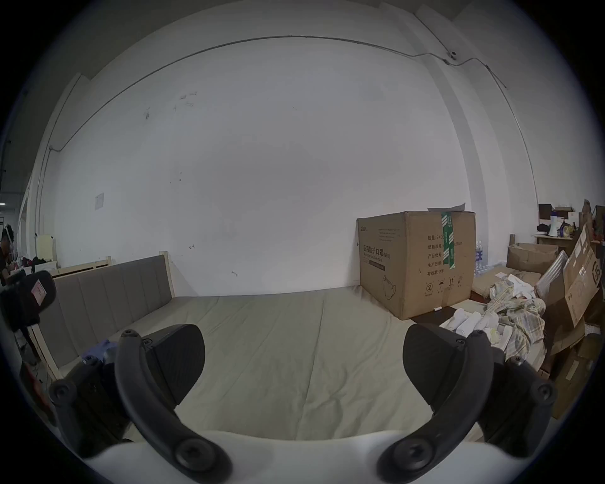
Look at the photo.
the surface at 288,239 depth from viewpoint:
49 inches
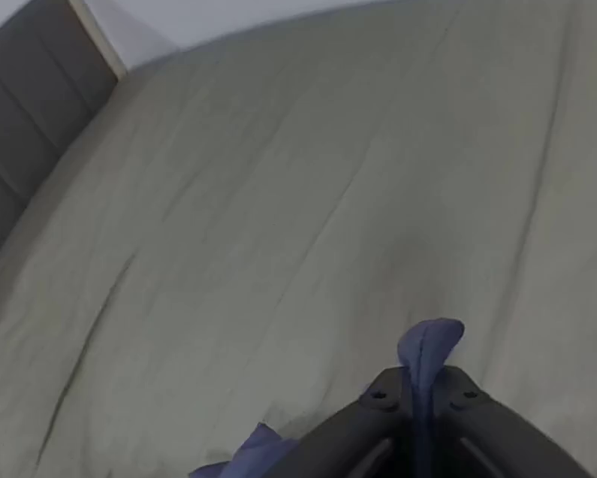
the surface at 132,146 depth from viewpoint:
32 inches
